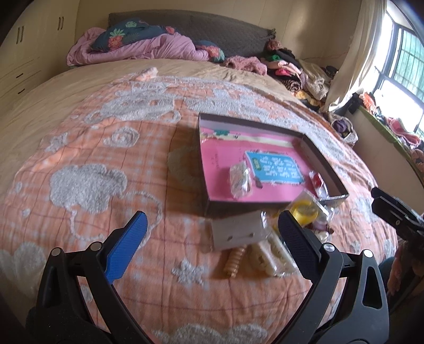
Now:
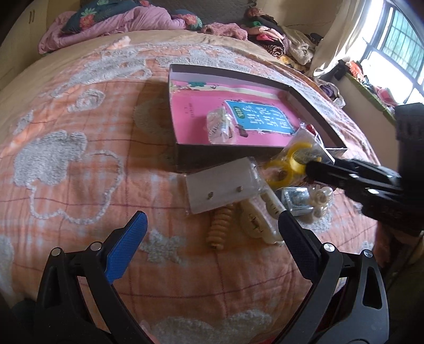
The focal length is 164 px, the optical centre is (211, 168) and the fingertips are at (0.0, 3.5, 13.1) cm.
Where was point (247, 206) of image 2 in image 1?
[256, 247]
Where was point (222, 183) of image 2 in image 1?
[239, 229]
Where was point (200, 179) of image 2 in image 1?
[223, 225]
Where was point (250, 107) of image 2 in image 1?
[266, 158]
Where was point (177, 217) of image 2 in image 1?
[203, 252]
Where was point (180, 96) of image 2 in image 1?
[207, 145]
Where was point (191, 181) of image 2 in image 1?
[216, 226]
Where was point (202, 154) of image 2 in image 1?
[225, 206]
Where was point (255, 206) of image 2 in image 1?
[262, 247]
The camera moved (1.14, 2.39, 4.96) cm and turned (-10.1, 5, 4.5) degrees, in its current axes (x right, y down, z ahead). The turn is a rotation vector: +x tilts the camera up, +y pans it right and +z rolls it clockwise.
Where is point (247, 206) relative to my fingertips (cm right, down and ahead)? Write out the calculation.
In image 1: (256, 247)
Lens distortion: too large to triangulate
Estimated depth ~ 14.3 cm
Right of the camera ~ 3.3 cm
Down from the camera ~ 3.4 cm
From the fingertips = (right, down, depth) - fingertips = (3.3, 3.4, 14.3) - (0.0, 3.5, 13.1) = (3.3, -0.1, 1.2) cm
Would closing now pinch that exact spot? maybe
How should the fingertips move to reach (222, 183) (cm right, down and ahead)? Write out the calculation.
In image 1: (239, 229)
Lens distortion: too large to triangulate
Estimated depth ~ 14.4 cm
Right of the camera = (x - centre x) * depth / focal length = (222 - 211) * 14.4 / 164 = 1.0 cm
Down from the camera = (y - centre y) * depth / focal length = (183 - 168) * 14.4 / 164 = 1.3 cm
From the fingertips = (right, down, depth) - fingertips = (1.0, 1.3, 14.4) - (0.0, 3.5, 13.1) = (1.0, -2.2, 1.3) cm
Would closing now pinch that exact spot? no
